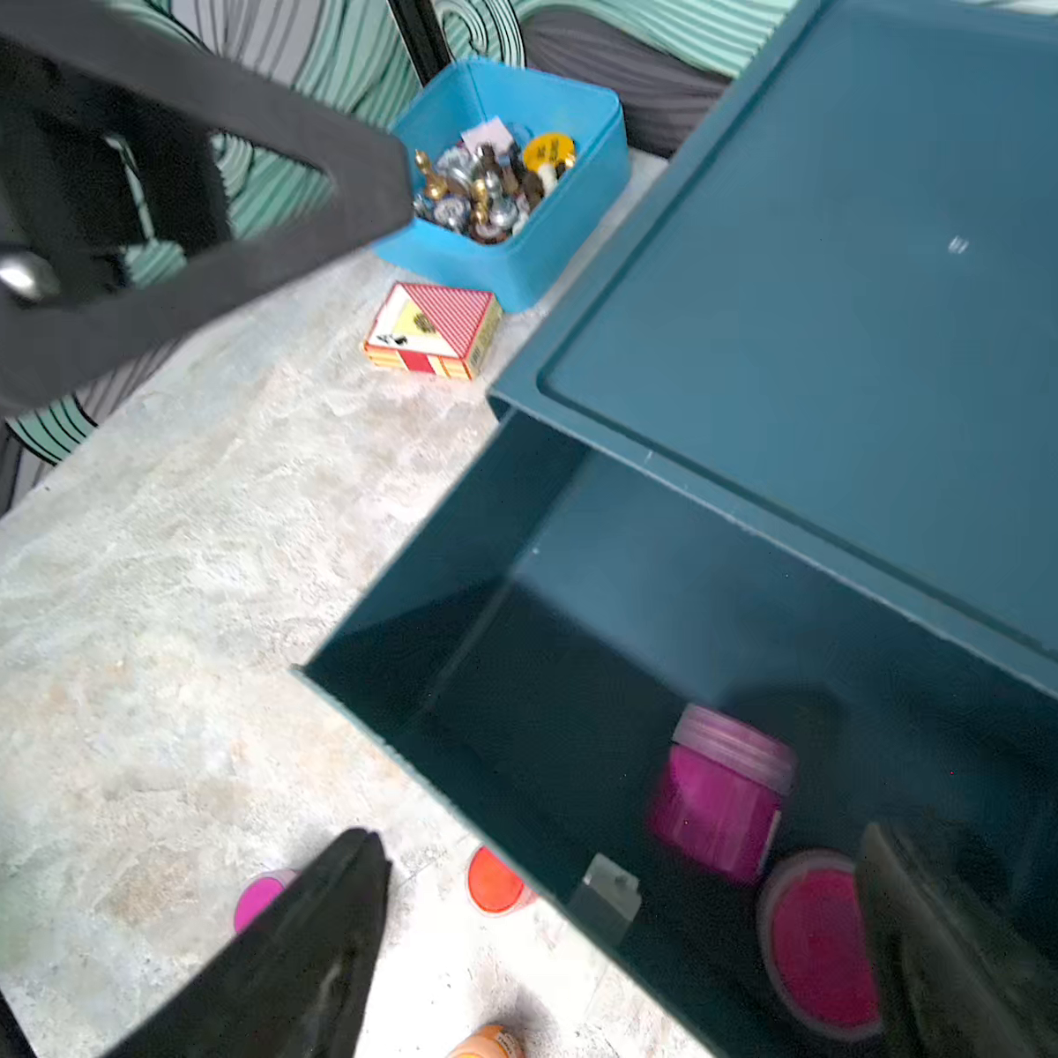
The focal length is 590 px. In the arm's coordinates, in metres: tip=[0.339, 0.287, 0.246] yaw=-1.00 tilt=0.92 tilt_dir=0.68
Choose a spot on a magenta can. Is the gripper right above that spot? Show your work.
Magenta can: pixel (730, 769)
Where the gripper would land: (632, 855)
Gap right in the picture ≈ 0.022 m
Gap up in the picture ≈ 0.019 m
Picture right, in the arm's axes = (cos(yaw), sin(yaw)) = (cos(-1.00), sin(-1.00)) = (0.540, -0.841)
Picture up, in the arm's axes = (-sin(yaw), cos(yaw)) = (0.841, 0.540)
Move = gap right × picture right + gap up × picture up = 0.022 × (0.540, -0.841) + 0.019 × (0.841, 0.540) = (0.028, -0.008) m
New position = tip + move = (0.339, 0.287) + (0.028, -0.008) = (0.367, 0.279) m
Length of the move = √(0.028² + (-0.008)²) = 0.029 m
Lined up (within 0.02 m)? 0.029 ≥ 0.02, so no
